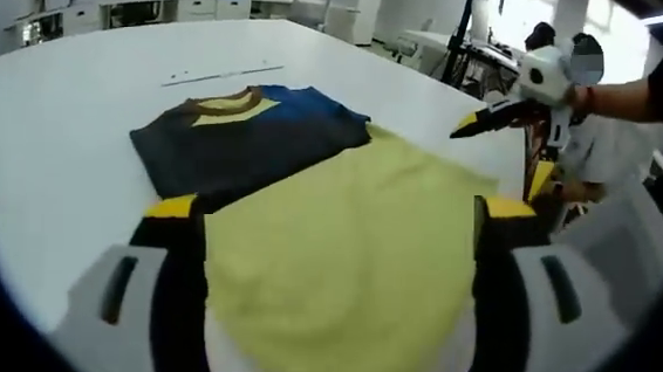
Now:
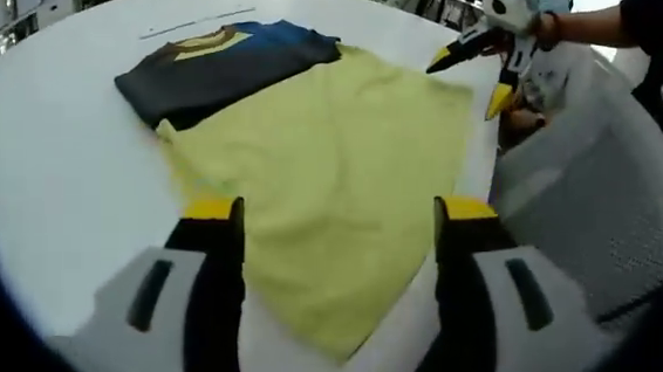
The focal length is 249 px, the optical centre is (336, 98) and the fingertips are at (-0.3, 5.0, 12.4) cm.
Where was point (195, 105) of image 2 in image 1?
[213, 189]
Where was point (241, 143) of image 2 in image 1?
[261, 240]
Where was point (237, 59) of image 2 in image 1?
[261, 134]
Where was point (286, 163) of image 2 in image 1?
[308, 268]
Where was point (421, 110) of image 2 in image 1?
[446, 208]
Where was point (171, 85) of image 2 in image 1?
[190, 158]
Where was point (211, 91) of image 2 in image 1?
[232, 173]
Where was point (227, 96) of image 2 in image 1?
[249, 182]
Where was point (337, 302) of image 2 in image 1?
out of view
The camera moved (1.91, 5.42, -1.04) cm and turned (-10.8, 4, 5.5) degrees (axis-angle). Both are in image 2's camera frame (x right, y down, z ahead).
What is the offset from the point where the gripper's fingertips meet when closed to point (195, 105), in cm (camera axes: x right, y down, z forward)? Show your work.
In image 1: (213, 189)
Lens distortion: too large to triangulate
Depth ≈ 22.1 cm
Right of the camera ≈ -14.3 cm
Down from the camera ≈ 0.8 cm
From the fingertips = (right, down, depth) − fingertips = (-14.3, 0.8, 22.1) − (-0.3, 5.0, 12.4) = (-14.0, -4.2, 9.7) cm
Between the fingers? no
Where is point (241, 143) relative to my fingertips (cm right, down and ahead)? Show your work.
In image 1: (261, 240)
Lens distortion: too large to triangulate
Depth ≈ 20.9 cm
Right of the camera ≈ -8.5 cm
Down from the camera ≈ 4.1 cm
From the fingertips = (right, down, depth) − fingertips = (-8.5, 4.1, 20.9) − (-0.3, 5.0, 12.4) = (-8.2, -0.9, 8.5) cm
Between the fingers? no
